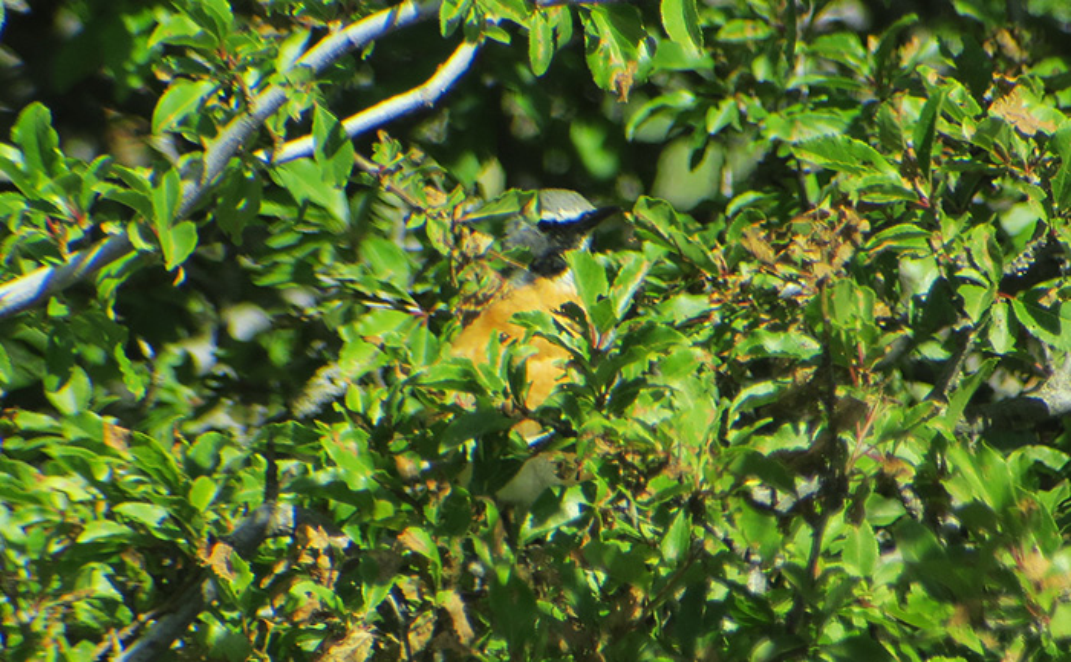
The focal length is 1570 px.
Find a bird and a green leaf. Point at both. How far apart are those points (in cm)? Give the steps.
Bird: at (534, 295), depth ≈ 50.2 cm
Green leaf: at (843, 155), depth ≈ 42.7 cm
Difference in the image plane ≈ 9.2 cm
Depth difference = 50.2 − 42.7 = 7.5 cm
Straight-line distance = √(difference in the image plane² + depth difference²) = √(9.2² + 7.5²) = 11.9 cm
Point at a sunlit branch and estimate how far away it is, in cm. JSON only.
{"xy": [390, 104], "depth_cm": 44.7}
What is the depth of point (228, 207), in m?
0.397
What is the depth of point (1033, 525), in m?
0.331
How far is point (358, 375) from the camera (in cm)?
43.6
